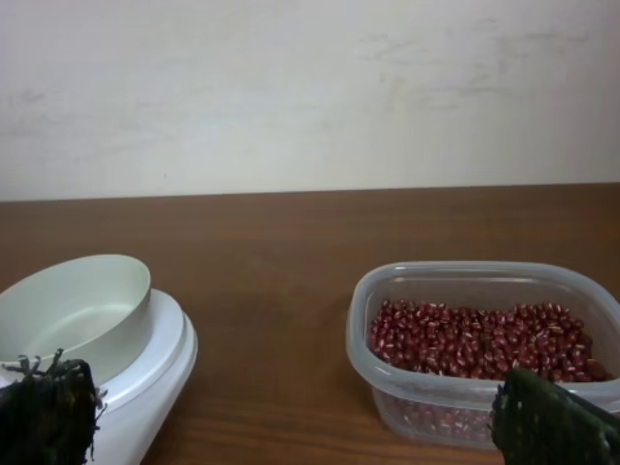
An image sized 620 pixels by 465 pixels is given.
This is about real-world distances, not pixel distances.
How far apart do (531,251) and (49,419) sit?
464 millimetres

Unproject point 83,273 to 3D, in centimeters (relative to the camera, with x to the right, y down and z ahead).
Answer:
(-18.7, 3.4, 34.1)

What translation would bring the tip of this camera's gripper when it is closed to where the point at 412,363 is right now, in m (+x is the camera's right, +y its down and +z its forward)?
(0.066, 0.047, 0.168)

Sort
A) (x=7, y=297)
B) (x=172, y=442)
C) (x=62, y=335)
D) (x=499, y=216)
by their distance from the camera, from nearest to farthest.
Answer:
(x=172, y=442)
(x=7, y=297)
(x=62, y=335)
(x=499, y=216)

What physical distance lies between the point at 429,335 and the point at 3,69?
28.09 inches

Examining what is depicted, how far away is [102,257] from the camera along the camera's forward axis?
34.1 centimetres

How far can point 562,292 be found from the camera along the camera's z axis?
28.6cm

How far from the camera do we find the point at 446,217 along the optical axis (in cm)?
52.9

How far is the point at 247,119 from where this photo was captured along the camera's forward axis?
23.71 inches

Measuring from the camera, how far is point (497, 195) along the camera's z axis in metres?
0.567

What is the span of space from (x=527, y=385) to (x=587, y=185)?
23.49 inches

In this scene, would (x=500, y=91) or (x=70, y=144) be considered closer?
(x=500, y=91)

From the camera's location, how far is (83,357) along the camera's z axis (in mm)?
253

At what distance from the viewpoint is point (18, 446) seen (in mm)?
69

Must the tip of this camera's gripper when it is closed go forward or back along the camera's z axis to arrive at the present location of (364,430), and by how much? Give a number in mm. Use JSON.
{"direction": "forward", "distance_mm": 184}

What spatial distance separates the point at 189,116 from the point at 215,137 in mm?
47

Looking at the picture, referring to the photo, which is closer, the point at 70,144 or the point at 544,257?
the point at 544,257

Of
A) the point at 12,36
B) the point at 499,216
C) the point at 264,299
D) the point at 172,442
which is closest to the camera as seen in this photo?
the point at 172,442

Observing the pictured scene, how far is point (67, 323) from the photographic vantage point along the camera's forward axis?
33.7cm

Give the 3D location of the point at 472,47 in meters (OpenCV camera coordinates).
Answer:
(0.199, -0.228, 0.517)

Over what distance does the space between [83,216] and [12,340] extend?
1.258 feet

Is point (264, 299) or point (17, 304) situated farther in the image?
point (264, 299)

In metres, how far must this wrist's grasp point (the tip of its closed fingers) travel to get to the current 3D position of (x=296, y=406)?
0.226

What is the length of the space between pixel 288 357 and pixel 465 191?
0.374 metres

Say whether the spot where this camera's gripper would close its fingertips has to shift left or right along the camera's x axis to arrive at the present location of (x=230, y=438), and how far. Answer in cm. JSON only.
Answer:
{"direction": "left", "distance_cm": 5.2}

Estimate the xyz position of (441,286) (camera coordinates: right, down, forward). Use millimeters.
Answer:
(96, 39, 310)

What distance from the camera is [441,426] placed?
249mm
